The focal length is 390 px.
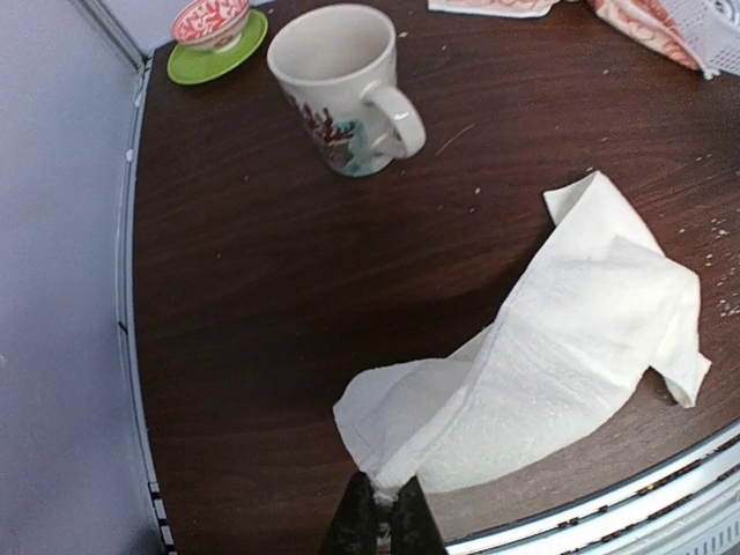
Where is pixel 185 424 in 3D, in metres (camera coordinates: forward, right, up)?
(0.318, -0.181, -0.127)

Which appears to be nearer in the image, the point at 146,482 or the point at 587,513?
the point at 587,513

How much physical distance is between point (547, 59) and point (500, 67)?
65 millimetres

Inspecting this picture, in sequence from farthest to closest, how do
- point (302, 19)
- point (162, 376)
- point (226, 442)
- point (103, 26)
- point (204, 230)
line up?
point (103, 26) → point (204, 230) → point (162, 376) → point (226, 442) → point (302, 19)

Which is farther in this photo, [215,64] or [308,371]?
[215,64]

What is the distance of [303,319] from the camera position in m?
0.33

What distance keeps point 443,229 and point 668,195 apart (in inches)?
9.74

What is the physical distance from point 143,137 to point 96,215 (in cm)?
11.8

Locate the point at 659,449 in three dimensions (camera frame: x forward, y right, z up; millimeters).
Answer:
(263, 247, -141)

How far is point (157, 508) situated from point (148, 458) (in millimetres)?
58

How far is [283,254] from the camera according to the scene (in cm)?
34.8

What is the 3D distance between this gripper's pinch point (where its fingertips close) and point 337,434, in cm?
22.2

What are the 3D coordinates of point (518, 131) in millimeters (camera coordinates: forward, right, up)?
(354, 140, 159)

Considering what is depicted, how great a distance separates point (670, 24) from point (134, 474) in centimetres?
89.8

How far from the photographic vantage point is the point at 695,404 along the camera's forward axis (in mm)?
267

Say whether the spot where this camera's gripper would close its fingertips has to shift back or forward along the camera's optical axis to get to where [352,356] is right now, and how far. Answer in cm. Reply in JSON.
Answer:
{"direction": "forward", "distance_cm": 22.4}

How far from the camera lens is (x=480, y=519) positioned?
270mm

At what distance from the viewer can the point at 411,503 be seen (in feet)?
0.25

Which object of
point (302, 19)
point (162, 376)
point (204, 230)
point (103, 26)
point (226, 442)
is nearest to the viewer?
point (302, 19)

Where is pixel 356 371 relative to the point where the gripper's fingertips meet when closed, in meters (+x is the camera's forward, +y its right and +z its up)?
(0.221, -0.020, -0.015)

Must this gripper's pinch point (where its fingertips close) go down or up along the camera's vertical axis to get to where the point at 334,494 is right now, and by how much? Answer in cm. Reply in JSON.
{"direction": "down", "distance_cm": 11.6}

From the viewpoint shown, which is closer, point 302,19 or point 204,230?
point 302,19

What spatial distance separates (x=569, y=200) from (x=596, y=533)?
0.981 ft

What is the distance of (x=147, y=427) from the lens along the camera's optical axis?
0.32 metres

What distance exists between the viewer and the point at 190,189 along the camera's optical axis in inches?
15.06

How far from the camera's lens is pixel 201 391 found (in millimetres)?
324

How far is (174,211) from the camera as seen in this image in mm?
378
